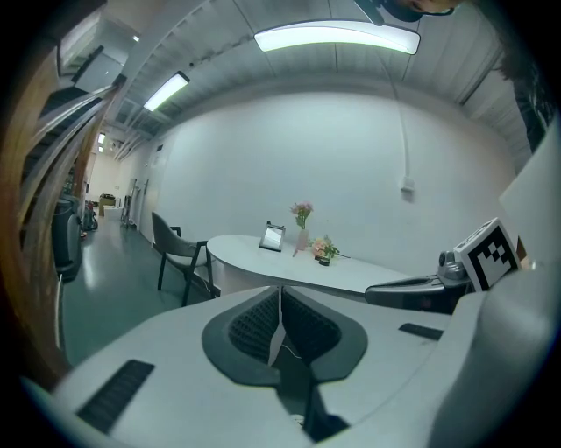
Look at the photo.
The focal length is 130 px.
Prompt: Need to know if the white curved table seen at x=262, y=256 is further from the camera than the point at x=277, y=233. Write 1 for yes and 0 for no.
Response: 0

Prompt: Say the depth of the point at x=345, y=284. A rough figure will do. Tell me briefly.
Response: The point at x=345, y=284 appears at a camera distance of 410 millimeters.

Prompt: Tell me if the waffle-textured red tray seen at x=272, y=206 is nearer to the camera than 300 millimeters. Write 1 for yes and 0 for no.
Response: No waffle-textured red tray in view, so I can't say.

